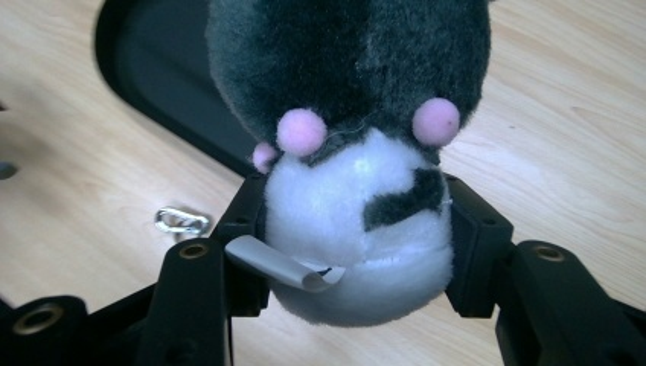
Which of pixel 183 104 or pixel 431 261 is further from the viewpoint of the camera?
pixel 183 104

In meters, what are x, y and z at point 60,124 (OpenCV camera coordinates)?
(-0.271, -0.060, 0.339)

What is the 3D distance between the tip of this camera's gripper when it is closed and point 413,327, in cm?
21.2

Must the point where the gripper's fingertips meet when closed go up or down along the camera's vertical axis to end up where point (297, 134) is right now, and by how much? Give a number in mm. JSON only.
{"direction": "up", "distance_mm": 16}

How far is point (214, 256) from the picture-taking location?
6.7cm

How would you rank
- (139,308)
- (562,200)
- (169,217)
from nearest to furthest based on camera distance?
(139,308) < (562,200) < (169,217)

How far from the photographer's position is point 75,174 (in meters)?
0.331

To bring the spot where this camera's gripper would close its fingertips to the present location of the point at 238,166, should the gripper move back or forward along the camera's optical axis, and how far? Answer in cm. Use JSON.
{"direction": "forward", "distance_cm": 19.4}

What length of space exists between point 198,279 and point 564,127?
1.056 feet

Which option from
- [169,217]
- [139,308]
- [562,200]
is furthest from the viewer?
[169,217]

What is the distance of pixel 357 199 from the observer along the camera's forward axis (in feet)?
0.230

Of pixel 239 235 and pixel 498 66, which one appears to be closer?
pixel 239 235

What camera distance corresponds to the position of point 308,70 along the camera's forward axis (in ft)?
0.221

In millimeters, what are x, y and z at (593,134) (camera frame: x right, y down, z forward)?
(227, -40, 275)

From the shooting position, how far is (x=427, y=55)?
66 millimetres

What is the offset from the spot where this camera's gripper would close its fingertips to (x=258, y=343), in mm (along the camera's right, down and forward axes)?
(-65, 136, 179)

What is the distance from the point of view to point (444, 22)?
2.56 inches

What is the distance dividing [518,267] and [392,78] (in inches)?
1.80

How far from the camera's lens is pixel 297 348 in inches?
11.29

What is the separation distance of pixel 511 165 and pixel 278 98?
27.0 cm

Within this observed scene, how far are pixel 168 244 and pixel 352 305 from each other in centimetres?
28.5

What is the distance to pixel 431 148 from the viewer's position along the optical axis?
74 mm

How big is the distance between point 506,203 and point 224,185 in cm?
24.9

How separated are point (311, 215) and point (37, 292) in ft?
1.271

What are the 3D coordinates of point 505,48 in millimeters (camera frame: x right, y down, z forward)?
(162, -119, 291)

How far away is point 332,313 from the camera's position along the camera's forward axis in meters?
0.075
